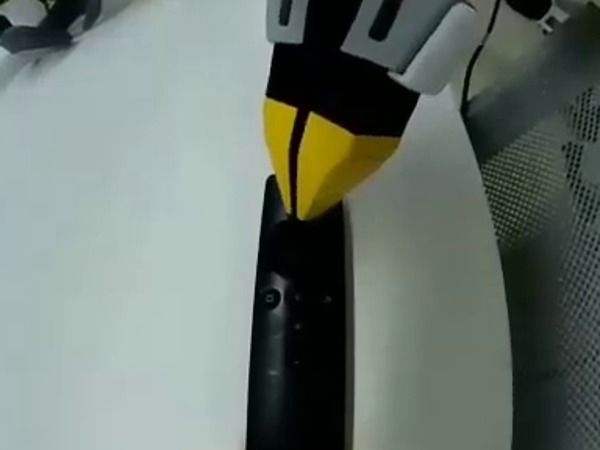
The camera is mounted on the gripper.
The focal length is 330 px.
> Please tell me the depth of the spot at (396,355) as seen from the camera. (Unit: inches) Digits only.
5.1
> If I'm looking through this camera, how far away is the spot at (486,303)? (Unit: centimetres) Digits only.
14.0
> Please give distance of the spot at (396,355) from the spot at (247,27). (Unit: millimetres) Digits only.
314
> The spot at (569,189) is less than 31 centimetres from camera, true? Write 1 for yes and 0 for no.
1
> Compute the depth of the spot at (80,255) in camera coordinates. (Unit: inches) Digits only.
6.1
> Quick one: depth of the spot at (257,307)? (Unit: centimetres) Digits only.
13.3
